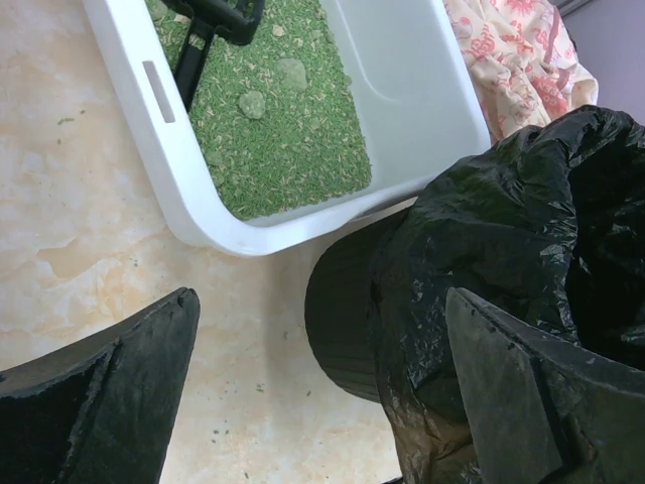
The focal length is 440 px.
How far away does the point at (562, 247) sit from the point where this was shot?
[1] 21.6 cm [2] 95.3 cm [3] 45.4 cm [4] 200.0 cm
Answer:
[1] 21.6 cm
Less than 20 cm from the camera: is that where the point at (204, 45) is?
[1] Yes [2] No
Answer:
[2] No
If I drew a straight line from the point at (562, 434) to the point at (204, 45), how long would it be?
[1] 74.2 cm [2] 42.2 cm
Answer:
[2] 42.2 cm
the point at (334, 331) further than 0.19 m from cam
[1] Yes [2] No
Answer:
[1] Yes
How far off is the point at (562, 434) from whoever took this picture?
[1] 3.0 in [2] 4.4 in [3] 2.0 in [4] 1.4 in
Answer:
[1] 3.0 in
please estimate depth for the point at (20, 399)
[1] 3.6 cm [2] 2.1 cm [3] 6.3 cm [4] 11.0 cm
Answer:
[3] 6.3 cm
